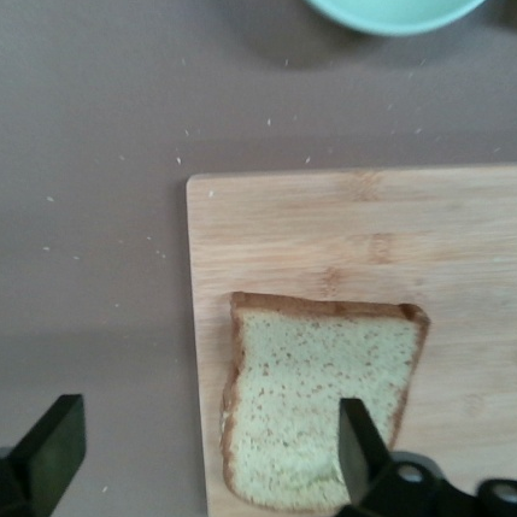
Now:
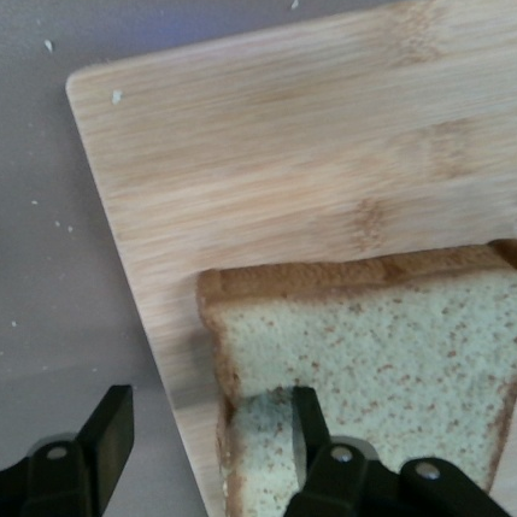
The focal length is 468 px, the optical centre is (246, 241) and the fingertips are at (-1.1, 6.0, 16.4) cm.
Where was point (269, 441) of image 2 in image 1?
[255, 399]
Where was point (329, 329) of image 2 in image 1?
[299, 334]
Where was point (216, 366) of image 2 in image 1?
[233, 345]
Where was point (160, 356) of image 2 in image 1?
[199, 338]
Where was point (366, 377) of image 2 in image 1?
[317, 369]
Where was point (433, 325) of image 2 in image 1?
[358, 344]
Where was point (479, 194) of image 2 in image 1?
[394, 275]
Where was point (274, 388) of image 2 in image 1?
[263, 364]
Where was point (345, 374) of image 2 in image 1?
[304, 364]
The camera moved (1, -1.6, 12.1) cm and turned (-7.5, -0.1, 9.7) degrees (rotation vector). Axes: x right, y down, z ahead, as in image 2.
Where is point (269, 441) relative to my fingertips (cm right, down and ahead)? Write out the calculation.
Match in image 1: (255, 399)
Lens distortion: small
Without the rotation = (255, 399) rotated by (7.5, 0.1, -9.7) degrees = (276, 330)
Disparity in y = 330 - 441 = -111 px
Pixels from centre = 330 - 241 = 89 px
Depth = (focal length × move down - pixels from centre × move ahead) / disparity = (468 × (-1.6) - 89 × 12.1) / (-111) = (-748.8 - 1076.9) / (-111) = -1825.7 / (-111) = 16.4 cm
Right of the camera = (x - centre x) × depth / focal length = (269 - 246) × 16.4 / 468 = 0.8 cm
Down from the camera = (y - centre y) × depth / focal length = (441 - 241) × 16.4 / 468 = 7.0 cm
From the fingertips = (right, down, depth) - fingertips = (0.8, 7.0, 16.4) - (-1.1, 6.0, 16.4) = (1.9, 1.0, 0.0) cm
Between the fingers? maybe
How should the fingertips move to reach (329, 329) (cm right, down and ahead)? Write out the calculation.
Match in image 1: (299, 334)
Lens distortion: small
Without the rotation = (299, 334) rotated by (7.5, 0.1, -9.7) degrees = (309, 262)
Disparity in y = 262 - 329 = -67 px
Pixels from centre = 262 - 241 = 21 px
Depth = (focal length × move down - pixels from centre × move ahead) / disparity = (468 × (-1.6) - 21 × 12.1) / (-67) = (-748.8 - 254.1) / (-67) = -1002.9 / (-67) = 15.0 cm
Right of the camera = (x - centre x) × depth / focal length = (329 - 246) × 15.0 / 468 = 2.7 cm
Down from the camera = (y - centre y) × depth / focal length = (329 - 241) × 15.0 / 468 = 2.8 cm
From the fingertips = (right, down, depth) - fingertips = (2.7, 2.8, 15.0) - (-1.1, 6.0, 16.4) = (3.8, -3.2, -1.4) cm
Between the fingers? no
